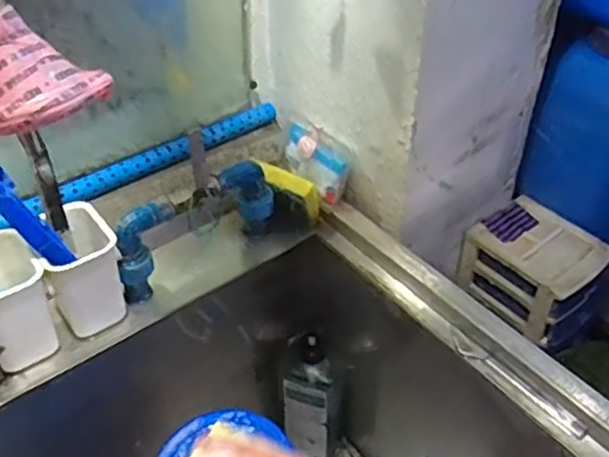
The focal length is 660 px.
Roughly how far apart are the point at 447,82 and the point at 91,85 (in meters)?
0.453

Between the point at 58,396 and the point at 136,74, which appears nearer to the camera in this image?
the point at 136,74

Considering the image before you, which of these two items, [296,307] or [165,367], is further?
[165,367]

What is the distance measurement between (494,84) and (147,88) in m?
0.415

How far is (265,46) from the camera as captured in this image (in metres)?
0.867

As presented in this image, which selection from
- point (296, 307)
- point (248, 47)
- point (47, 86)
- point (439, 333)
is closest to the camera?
point (47, 86)

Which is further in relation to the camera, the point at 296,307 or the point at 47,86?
the point at 296,307

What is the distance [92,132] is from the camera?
77.2 cm

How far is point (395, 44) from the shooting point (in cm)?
67.6

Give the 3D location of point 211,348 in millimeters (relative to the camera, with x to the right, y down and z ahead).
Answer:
(-163, 210, 1199)

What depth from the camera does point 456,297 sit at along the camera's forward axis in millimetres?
719

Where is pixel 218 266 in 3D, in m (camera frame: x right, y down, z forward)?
(-0.104, 0.046, 0.823)

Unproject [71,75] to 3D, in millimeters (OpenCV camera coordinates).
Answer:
(-120, -80, 344)

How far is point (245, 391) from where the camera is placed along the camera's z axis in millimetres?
1195

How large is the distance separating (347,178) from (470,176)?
6.96 inches

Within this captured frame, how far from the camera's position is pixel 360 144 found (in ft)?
2.650

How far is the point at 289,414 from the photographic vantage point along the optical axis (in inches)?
39.47

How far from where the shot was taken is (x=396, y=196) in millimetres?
802

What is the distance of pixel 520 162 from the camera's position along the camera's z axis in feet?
3.096

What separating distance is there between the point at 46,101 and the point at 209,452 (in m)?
0.332

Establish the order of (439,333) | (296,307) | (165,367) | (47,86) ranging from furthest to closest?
(165,367) → (296,307) → (439,333) → (47,86)

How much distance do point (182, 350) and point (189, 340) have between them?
0.021 meters

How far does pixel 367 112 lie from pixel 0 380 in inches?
18.92
